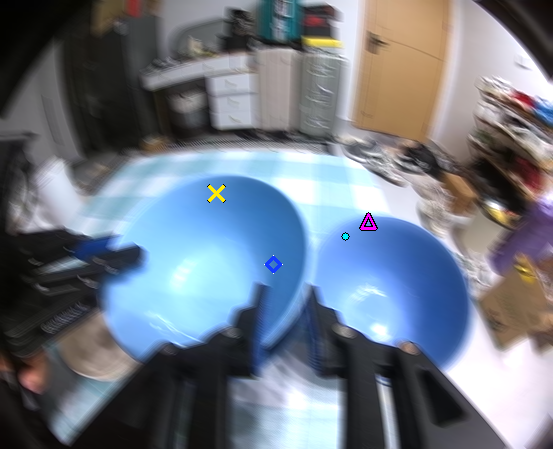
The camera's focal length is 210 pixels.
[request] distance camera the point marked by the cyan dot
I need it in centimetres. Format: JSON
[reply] {"estimate_cm": 22.5}
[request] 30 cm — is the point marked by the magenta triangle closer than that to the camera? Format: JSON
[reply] {"estimate": true}
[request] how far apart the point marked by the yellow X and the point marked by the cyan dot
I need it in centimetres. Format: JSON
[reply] {"estimate_cm": 14.0}
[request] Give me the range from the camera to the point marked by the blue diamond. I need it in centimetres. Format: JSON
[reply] {"estimate_cm": 17.7}
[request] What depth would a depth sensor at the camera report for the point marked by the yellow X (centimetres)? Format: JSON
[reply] {"estimate_cm": 18.6}
